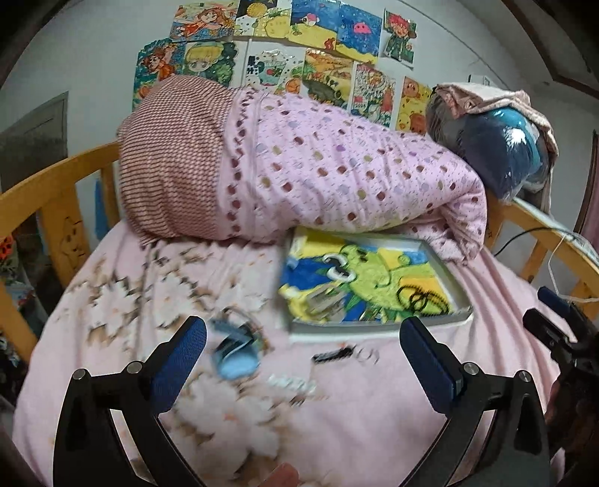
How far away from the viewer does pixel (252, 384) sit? 236 mm
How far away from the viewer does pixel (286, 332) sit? 314 mm
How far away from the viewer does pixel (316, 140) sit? 439 mm
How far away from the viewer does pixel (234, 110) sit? 400 mm
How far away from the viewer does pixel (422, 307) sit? 374 mm
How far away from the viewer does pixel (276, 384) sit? 240 mm
